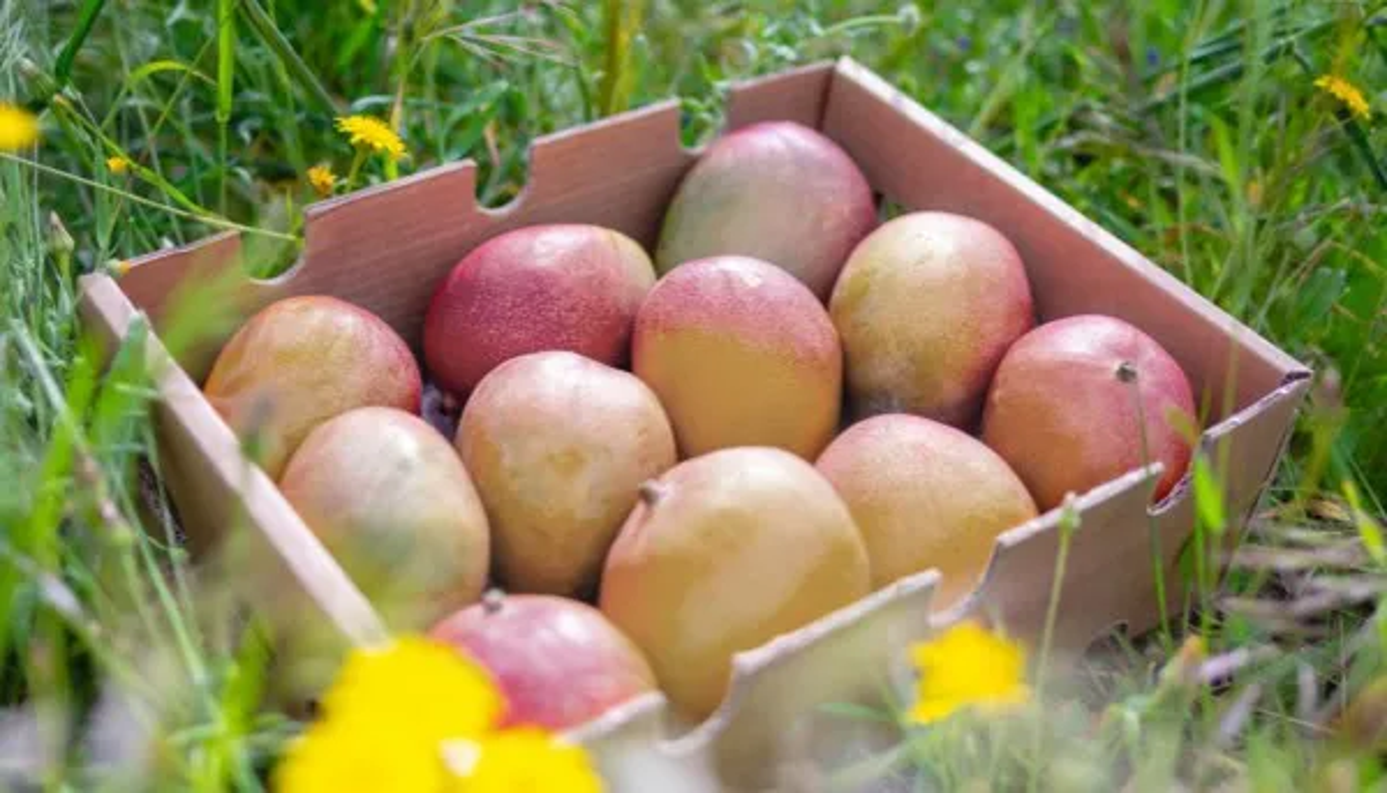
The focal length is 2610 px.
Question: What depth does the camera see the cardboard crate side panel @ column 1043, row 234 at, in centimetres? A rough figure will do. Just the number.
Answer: 101

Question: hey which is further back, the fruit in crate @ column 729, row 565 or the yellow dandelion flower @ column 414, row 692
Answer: fruit in crate

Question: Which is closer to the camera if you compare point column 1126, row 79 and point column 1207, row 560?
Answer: point column 1207, row 560

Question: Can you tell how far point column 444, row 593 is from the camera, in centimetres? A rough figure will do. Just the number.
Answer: 85

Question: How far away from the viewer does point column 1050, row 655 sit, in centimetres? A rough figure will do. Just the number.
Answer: 92

